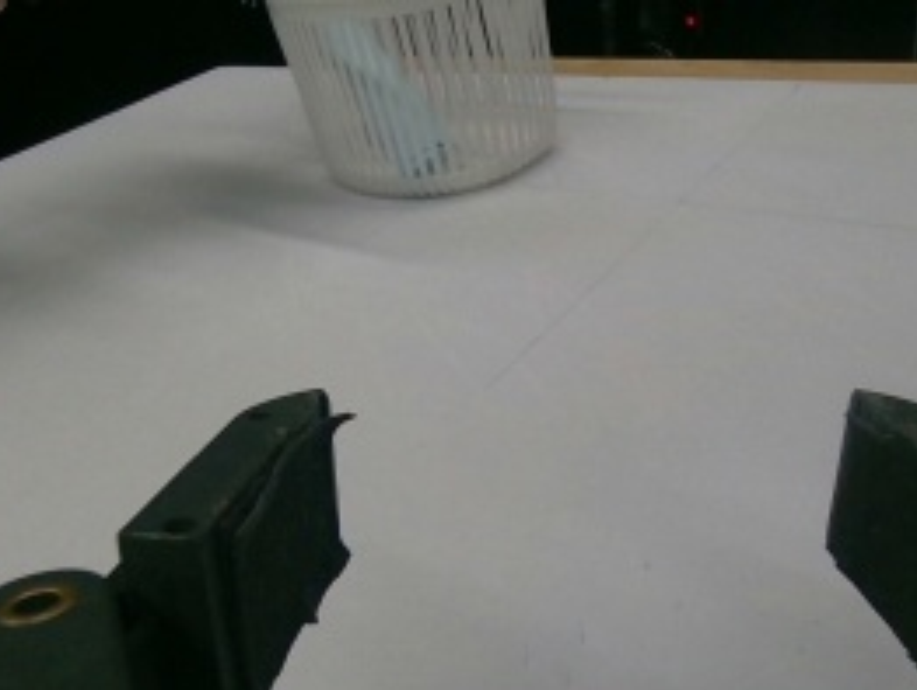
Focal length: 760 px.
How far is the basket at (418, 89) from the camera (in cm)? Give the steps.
Real span ≈ 11.8 cm
Edge pixels: (302, 99), (554, 99)
Apparent span = 554 − 302 = 252 px
Distance from the camera = focal length × real span / apparent span = 760 × 11.8 / 252 = 35.6 cm
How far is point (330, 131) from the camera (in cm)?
35.8
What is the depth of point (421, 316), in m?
0.28
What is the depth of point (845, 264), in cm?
25.6
